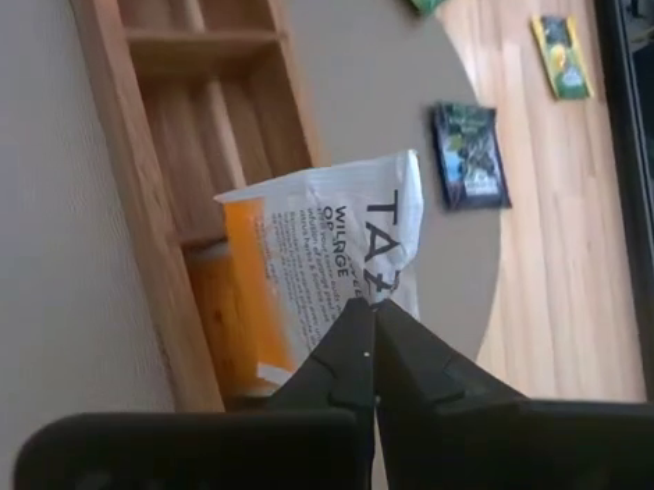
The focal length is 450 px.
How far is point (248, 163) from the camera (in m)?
0.223
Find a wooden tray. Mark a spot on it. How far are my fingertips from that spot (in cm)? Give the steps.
Where the fingertips would meet: at (371, 319), depth ≈ 10.9 cm
Wooden tray: at (187, 50), depth ≈ 18.3 cm
Ahead = object depth − fingertip depth = 18.3 − 10.9 = 7.4 cm
Right of the fingertips ≈ -6.8 cm
Down from the fingertips ≈ -9.6 cm
Distance = √(ahead² + right² + down²) = √(7.4² + (-6.8)² + (-9.6)²) = 13.9 cm
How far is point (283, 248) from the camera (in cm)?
12.4
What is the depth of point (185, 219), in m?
0.204
